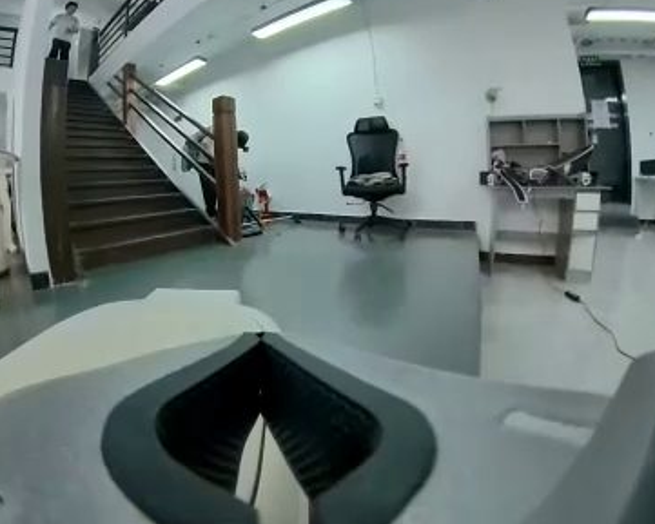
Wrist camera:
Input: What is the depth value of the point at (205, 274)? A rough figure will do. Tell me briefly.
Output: The point at (205, 274) sits about 1.5 m away.
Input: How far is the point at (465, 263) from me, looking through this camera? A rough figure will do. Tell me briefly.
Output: That's 1.7 m.
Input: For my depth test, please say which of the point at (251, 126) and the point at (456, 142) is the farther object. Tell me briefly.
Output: I think the point at (251, 126).
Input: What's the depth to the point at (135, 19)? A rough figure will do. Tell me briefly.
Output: It's 2.4 m away.
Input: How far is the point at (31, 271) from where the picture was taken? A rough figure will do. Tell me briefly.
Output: It's roughly 0.9 m from the lens.
